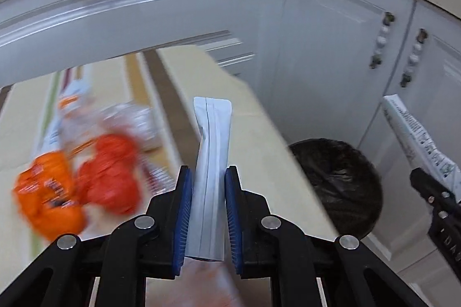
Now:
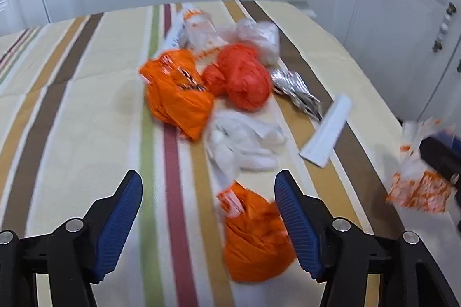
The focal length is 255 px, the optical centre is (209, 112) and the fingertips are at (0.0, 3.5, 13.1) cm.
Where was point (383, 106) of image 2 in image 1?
[290, 173]
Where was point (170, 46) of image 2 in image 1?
[48, 143]
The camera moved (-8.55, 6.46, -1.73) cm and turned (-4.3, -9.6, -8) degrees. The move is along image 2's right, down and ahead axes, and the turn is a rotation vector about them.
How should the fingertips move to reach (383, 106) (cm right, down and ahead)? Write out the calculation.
In image 1: (290, 173)
Lens distortion: too large to triangulate
Estimated depth: about 23.3 cm
Right of the camera: about 19.2 cm
Down from the camera: about -0.6 cm
From the fingertips = (right, down, depth) - fingertips = (19.2, -0.6, 23.3) - (0.0, 3.5, 13.1) = (19.2, -4.1, 10.2) cm
Between the fingers? no
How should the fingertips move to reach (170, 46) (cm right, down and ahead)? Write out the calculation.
In image 1: (48, 143)
Lens distortion: too large to triangulate
Estimated depth: about 26.9 cm
Right of the camera: about -4.3 cm
Down from the camera: about -7.2 cm
From the fingertips = (right, down, depth) - fingertips = (-4.3, -7.2, 26.9) - (0.0, 3.5, 13.1) = (-4.3, -10.7, 13.8) cm
Between the fingers? no
